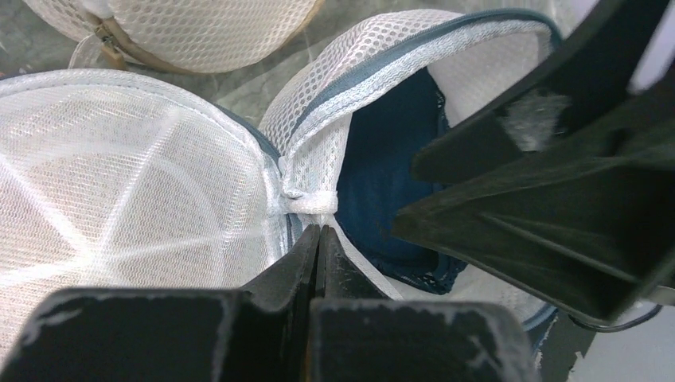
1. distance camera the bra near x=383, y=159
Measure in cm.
~21.8 cm
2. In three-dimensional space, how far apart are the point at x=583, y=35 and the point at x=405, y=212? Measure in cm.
~9.0 cm
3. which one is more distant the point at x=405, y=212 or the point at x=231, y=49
the point at x=231, y=49
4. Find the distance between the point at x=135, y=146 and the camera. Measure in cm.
~15.2 cm
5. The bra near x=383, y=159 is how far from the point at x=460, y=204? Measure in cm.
~10.3 cm
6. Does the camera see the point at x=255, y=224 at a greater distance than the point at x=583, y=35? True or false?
true
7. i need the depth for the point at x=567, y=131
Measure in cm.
~14.0 cm
